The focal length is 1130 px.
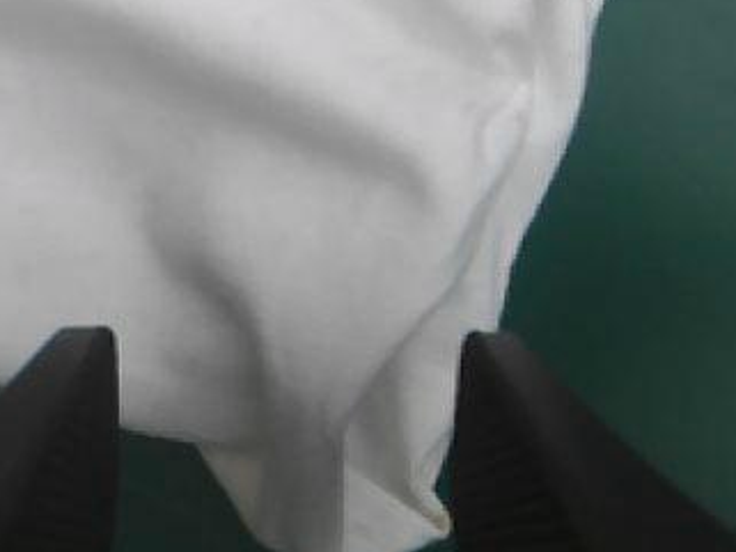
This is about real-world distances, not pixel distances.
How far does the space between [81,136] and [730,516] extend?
0.346ft

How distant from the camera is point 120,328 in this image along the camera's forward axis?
16.3cm

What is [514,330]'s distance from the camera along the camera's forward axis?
166 mm

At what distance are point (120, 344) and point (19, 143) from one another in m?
0.032

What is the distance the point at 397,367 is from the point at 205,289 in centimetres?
2.8

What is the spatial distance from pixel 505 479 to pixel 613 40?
0.236 ft

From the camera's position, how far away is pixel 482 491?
113 mm

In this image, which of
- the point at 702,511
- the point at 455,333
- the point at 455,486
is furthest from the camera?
the point at 455,333

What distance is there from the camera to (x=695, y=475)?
17.0 cm

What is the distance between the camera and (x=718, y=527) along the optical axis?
88mm

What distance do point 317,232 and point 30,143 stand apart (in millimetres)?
47

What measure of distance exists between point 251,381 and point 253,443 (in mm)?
10

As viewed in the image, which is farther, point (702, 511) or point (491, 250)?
point (491, 250)

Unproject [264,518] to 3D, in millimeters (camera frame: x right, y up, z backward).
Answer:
(-14, -33, -162)

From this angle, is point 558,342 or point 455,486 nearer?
point 455,486

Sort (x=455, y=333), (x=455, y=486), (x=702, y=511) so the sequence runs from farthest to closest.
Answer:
1. (x=455, y=333)
2. (x=455, y=486)
3. (x=702, y=511)

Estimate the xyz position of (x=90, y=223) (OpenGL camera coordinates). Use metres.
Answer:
(-0.040, 0.007, -0.160)

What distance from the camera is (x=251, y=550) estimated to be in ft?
0.592

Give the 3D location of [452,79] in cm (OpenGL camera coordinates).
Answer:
(1.0, 2.4, -13.7)

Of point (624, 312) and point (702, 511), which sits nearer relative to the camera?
point (702, 511)

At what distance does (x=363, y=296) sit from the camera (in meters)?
0.142

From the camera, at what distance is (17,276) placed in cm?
16.5

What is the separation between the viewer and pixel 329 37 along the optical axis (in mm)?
136
